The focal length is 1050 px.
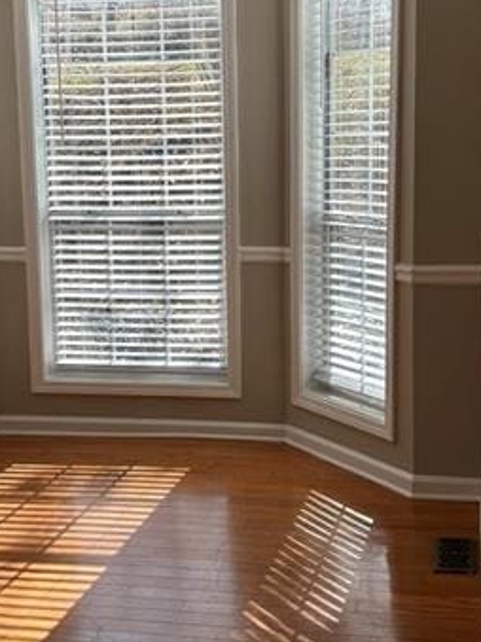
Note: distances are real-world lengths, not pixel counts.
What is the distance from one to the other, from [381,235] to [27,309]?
6.13 feet

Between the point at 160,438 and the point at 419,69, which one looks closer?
the point at 419,69

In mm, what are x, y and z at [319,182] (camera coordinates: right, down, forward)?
(356, -628, 4744)

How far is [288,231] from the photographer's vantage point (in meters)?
4.87

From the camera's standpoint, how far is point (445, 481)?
14.2 ft

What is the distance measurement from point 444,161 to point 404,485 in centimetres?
135

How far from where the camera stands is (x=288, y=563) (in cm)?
377

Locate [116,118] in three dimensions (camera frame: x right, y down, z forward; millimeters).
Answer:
(-594, -971, 4992)

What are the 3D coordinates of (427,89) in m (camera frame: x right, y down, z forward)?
(0.73, -0.91, 4.09)

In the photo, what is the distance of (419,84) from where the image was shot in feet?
13.4

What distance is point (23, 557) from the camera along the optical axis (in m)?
3.85

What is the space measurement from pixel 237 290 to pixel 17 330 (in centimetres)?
115

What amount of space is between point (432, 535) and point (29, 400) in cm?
226

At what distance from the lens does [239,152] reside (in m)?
4.86

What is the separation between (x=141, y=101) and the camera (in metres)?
4.95

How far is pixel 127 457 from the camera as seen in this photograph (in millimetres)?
4947

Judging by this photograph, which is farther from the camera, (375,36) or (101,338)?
(101,338)

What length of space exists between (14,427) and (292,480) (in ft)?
5.13

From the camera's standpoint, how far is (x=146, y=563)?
3.78 m

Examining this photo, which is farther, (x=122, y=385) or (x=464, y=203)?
(x=122, y=385)

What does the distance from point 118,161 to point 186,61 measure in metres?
0.58
